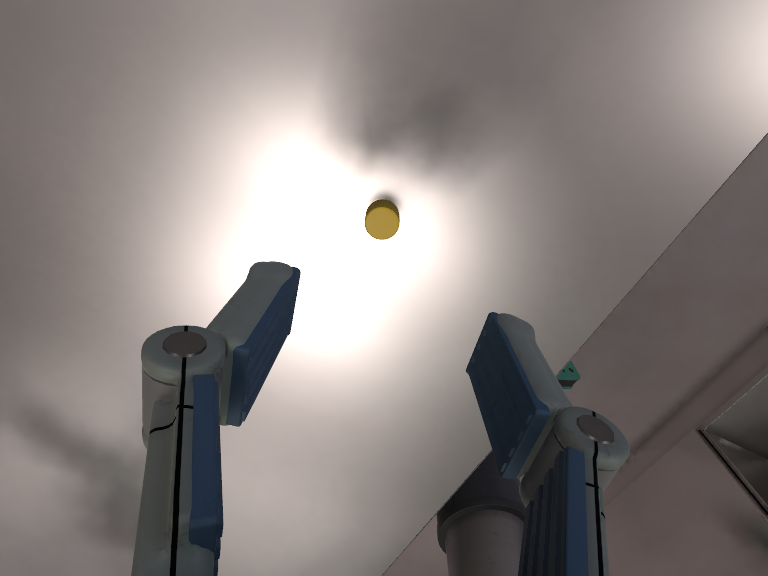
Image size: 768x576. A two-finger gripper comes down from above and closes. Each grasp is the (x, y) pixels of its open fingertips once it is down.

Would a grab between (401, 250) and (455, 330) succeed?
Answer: No

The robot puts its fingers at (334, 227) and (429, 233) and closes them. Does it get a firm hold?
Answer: Yes

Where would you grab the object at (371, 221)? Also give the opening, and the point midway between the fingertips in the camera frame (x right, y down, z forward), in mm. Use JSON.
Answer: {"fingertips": [[346, 212], [418, 219]], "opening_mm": 38, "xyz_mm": [-1, -38, 235]}

